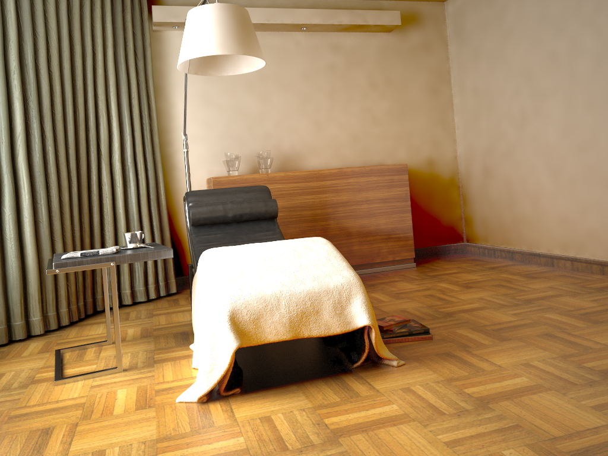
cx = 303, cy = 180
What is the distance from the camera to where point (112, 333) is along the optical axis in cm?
306

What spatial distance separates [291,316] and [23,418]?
104 cm

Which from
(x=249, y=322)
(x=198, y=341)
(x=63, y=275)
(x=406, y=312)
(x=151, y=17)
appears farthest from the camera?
(x=151, y=17)

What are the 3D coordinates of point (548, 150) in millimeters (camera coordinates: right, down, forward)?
(1863, -231, 3999)

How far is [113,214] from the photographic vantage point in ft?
12.5

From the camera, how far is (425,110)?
5.08 meters

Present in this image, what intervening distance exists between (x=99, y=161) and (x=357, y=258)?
7.03 feet

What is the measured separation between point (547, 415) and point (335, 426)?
651 mm

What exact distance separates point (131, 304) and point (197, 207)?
114 centimetres

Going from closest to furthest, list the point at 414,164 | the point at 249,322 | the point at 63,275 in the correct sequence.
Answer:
1. the point at 249,322
2. the point at 63,275
3. the point at 414,164

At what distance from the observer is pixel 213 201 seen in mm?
3438

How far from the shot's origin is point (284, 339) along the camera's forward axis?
6.48ft

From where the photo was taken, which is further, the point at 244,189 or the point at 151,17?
the point at 151,17

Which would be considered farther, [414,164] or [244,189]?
[414,164]

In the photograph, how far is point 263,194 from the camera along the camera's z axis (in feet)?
11.6

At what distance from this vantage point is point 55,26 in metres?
3.40

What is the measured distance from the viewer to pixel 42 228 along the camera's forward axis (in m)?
3.19

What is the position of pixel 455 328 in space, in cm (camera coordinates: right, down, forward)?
(75, 73, 261)

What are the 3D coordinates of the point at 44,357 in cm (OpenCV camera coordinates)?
(-132, 90, 268)

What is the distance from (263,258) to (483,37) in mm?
3376

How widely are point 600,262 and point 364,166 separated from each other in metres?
1.85

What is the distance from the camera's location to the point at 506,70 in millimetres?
4388

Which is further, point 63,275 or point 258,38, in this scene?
point 258,38
